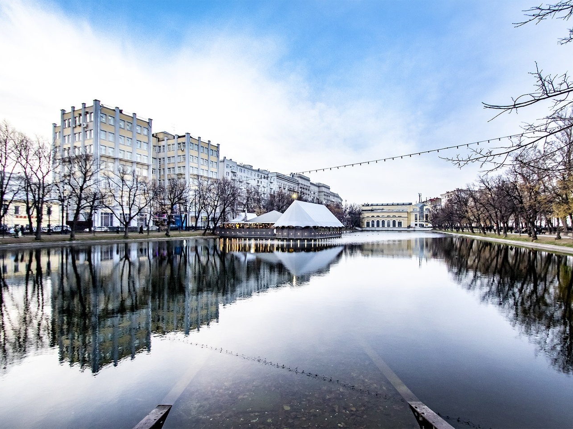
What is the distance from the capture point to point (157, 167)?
72247 mm

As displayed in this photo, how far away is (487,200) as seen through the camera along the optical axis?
167ft

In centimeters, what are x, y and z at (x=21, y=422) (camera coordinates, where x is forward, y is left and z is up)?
(430, 360, -283)

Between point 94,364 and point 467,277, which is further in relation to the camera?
point 467,277

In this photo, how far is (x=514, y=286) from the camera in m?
13.2

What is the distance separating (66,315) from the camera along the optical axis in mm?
8958

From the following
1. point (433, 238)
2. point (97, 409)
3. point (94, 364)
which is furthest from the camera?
point (433, 238)

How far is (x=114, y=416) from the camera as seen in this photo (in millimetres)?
4344

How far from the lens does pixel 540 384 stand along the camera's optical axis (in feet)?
16.2

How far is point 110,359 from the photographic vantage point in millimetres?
6168

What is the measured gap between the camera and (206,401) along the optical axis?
4.67 metres

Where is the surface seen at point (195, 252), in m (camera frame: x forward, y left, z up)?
(28.87, 8.52, -3.53)

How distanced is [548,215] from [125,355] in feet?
161

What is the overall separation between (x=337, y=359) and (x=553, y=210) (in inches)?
1588

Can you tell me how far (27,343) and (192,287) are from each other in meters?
6.08

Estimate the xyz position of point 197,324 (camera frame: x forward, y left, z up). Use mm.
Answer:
(8296, 2377, -2960)

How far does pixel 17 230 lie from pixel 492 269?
52642mm

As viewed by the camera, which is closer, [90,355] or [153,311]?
[90,355]

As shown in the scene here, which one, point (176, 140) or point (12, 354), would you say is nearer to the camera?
point (12, 354)

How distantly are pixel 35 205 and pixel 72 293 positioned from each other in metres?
33.0

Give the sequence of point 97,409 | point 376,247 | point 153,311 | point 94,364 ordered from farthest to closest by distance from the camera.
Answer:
point 376,247 > point 153,311 > point 94,364 > point 97,409

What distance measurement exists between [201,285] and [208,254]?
559 inches

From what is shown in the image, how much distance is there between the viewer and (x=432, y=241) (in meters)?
48.3
